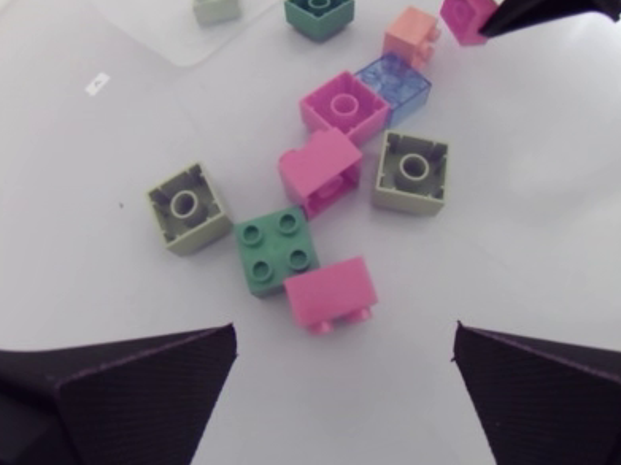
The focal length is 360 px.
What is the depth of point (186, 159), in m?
0.179
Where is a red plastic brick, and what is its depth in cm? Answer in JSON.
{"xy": [332, 292], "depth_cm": 13.3}
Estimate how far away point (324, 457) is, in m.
0.143
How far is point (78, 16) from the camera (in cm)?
22.0
